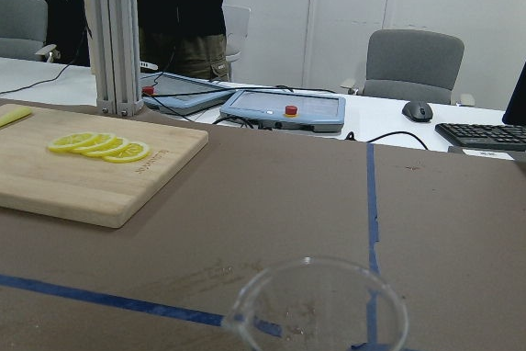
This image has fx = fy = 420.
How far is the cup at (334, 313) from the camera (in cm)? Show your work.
Actual span: about 13.1 cm
Endpoints: (229, 313), (406, 313)
Apparent span = 406 - 229 = 177 px
Depth = focal length * actual span / apparent span = 420 * 13.1 / 177 = 31.1 cm
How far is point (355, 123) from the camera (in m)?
1.057
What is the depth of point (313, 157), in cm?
58.7
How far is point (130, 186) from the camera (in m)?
0.441
